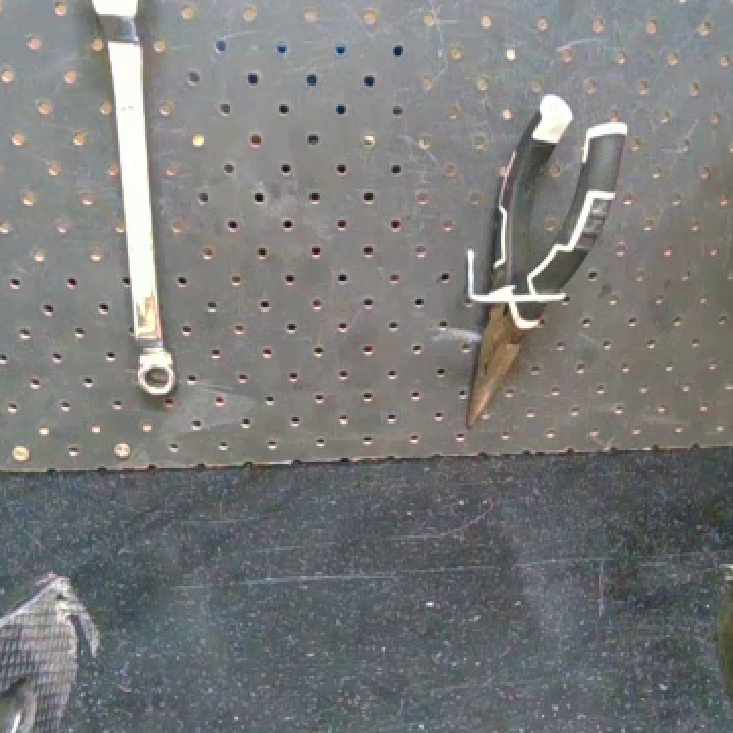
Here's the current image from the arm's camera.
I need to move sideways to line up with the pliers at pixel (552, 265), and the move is six centimetres to the right.
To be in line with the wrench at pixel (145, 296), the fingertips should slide twelve centimetres to the left.
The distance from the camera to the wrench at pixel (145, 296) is thirty-one centimetres.
